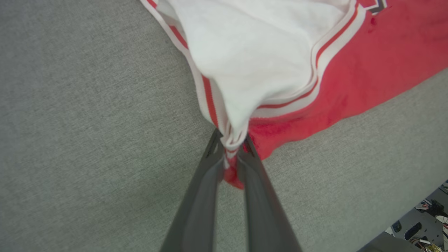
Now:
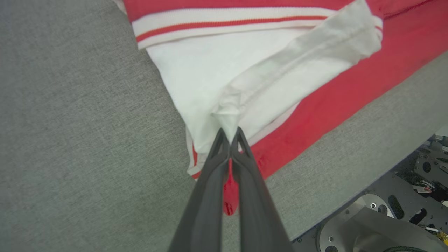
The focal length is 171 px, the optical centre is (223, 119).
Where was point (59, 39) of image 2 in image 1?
[110, 109]
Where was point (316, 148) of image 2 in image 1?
[354, 209]
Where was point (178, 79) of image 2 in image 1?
hidden
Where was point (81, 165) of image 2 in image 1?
[141, 236]
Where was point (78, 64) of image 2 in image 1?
[133, 138]
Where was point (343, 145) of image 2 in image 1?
[376, 205]
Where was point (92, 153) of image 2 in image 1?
[151, 225]
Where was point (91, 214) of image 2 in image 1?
out of view
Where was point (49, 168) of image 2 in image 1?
[108, 239]
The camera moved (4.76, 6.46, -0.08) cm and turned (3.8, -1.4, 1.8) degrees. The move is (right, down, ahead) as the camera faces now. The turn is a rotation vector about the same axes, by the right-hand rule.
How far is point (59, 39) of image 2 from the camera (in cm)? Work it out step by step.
In image 1: (110, 109)
Lens distortion: too large to triangulate
Estimated depth ≈ 12.4 cm
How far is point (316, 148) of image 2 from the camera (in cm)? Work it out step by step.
In image 1: (354, 209)
Lens distortion: small
With the camera's turn undone = (354, 209) rotated by (-3.8, 1.4, -1.8) degrees = (369, 221)
Parallax in y = 221 − 148 = 73 px
Pixels from centre = 221 − 119 = 102 px
Depth = (focal length × move down − pixels from centre × move ahead) ÷ parallax = (171 × 6.46 − 102 × (-0.08)) ÷ 73 = (1104.66 − (-8.16)) ÷ 73 = 1112.82 ÷ 73 = 15.2 cm
